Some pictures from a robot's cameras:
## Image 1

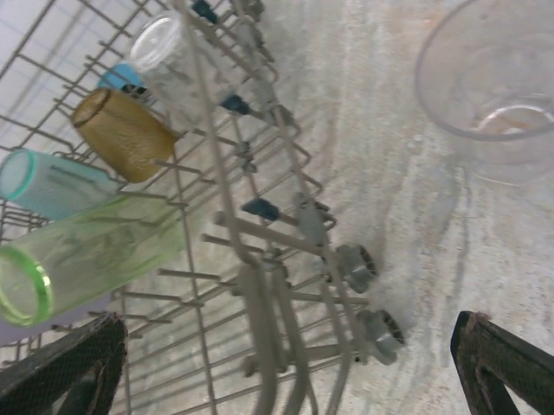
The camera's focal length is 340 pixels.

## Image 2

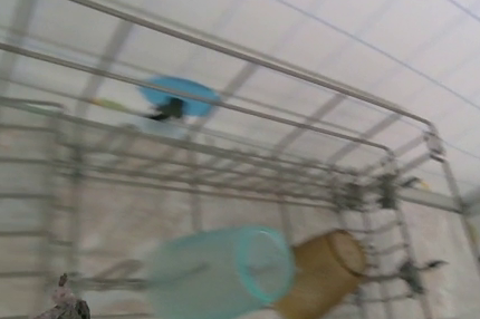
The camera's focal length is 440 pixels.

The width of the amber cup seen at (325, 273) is 6.5 centimeters.
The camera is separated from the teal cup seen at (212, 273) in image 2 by 30.1 centimeters.
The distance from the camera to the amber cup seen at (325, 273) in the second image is 37.7 centimeters.
